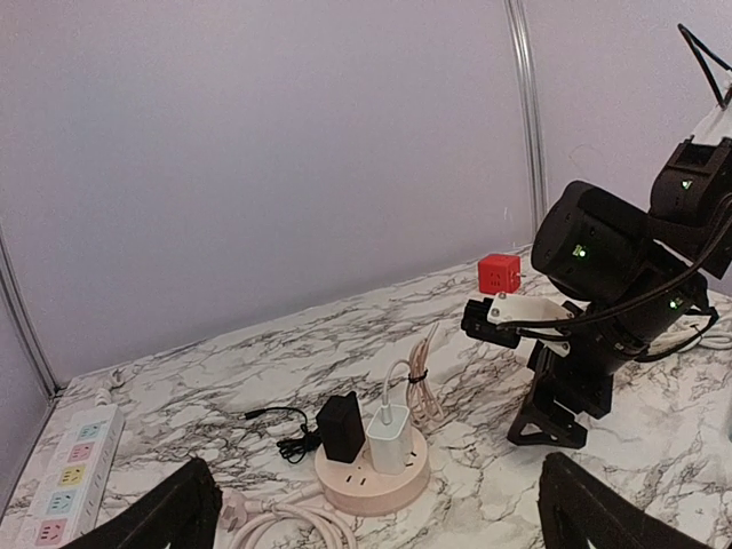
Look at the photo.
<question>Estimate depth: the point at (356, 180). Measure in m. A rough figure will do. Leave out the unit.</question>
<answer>0.74</answer>
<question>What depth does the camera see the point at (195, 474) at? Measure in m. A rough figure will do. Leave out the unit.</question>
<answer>0.08</answer>
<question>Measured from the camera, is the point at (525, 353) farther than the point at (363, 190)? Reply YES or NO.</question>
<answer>NO</answer>
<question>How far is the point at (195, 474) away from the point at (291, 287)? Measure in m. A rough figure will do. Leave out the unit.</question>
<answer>0.67</answer>
